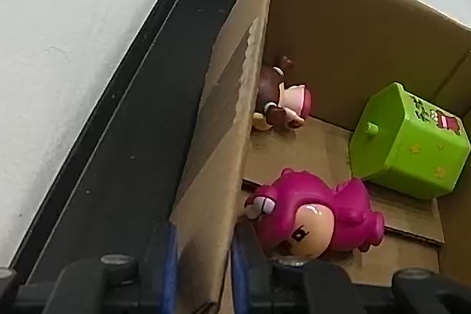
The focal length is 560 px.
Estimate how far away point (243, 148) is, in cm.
17.0
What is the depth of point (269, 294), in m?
0.10
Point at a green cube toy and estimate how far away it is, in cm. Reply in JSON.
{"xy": [407, 145], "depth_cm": 28.0}
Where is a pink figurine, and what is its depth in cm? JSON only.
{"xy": [295, 212], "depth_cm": 24.6}
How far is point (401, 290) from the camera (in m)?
0.09
